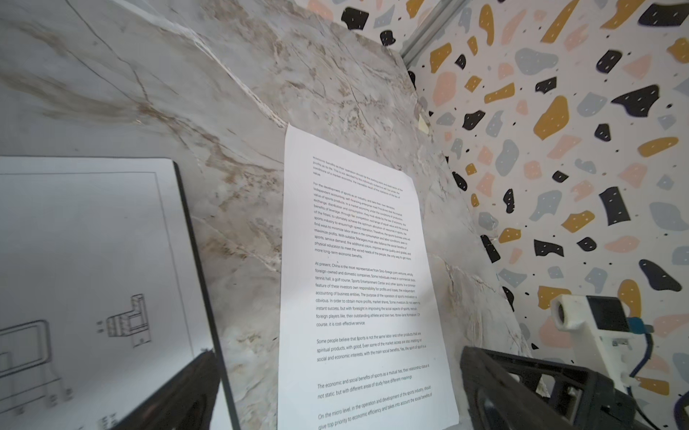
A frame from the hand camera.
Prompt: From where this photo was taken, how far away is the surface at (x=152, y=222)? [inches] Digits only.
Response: 6.4

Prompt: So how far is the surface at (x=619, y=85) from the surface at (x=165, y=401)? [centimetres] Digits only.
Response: 59.1

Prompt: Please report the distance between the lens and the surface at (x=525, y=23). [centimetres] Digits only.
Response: 43.6

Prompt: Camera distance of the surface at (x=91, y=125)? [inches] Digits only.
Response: 6.6

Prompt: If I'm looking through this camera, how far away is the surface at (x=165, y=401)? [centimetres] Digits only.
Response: 6.4

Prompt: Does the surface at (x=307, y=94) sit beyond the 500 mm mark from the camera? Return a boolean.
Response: False

